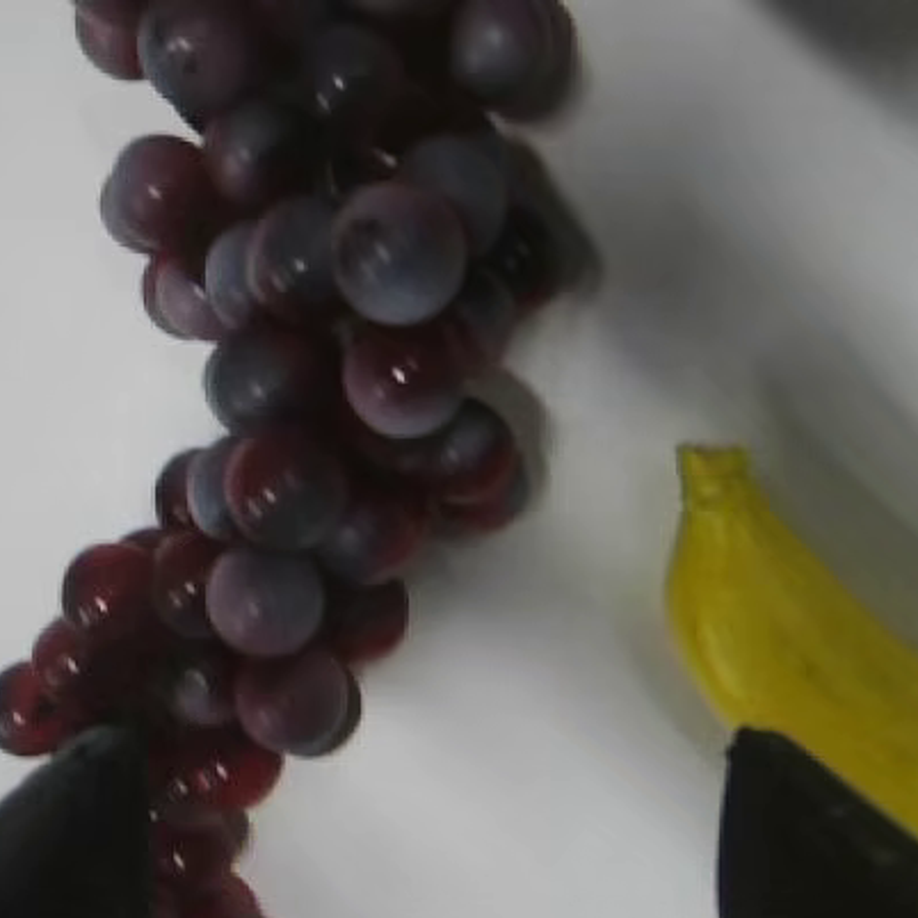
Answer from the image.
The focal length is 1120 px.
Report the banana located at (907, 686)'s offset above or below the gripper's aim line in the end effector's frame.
2.4 cm down
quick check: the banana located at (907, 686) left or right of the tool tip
Right
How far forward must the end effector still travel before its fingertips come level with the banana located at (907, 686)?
7.3 cm
